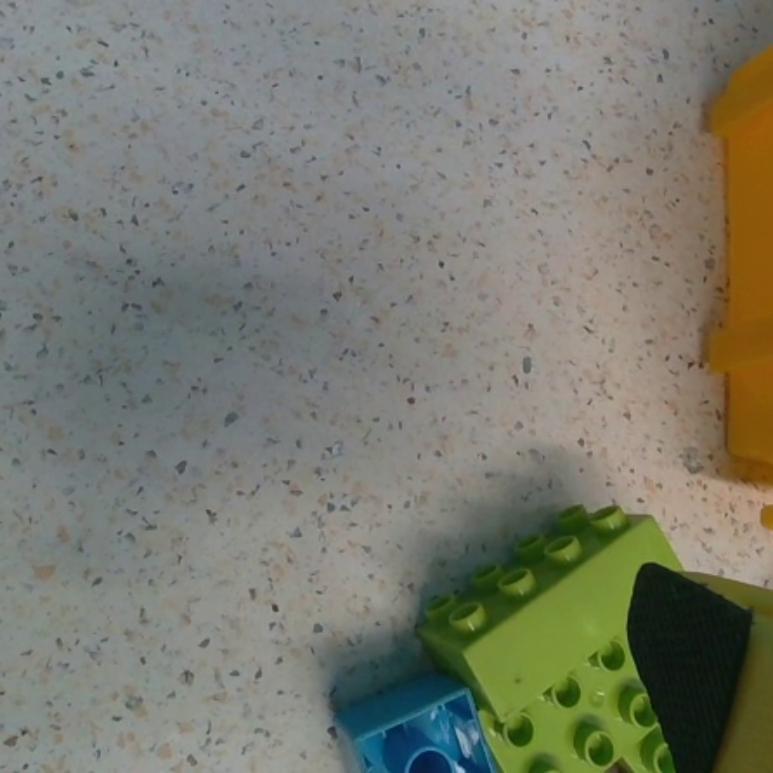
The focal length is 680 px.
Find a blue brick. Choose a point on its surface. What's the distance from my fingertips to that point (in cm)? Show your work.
Where the fingertips would meet: pixel (310, 603), depth ≈ 9.3 cm
Blue brick: pixel (418, 728), depth ≈ 16.8 cm
Forward = object depth - fingertip depth = 16.8 - 9.3 = 7.5 cm
Right of the fingertips ≈ 2.8 cm
Down from the fingertips ≈ 5.9 cm
Total distance = √(forward² + right² + down²) = √(7.5² + 2.8² + 5.9²) = 9.9 cm
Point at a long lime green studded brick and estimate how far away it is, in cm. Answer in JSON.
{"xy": [531, 635], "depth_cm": 16.1}
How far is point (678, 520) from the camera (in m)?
0.21
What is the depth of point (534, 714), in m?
0.17
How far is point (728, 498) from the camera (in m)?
0.22
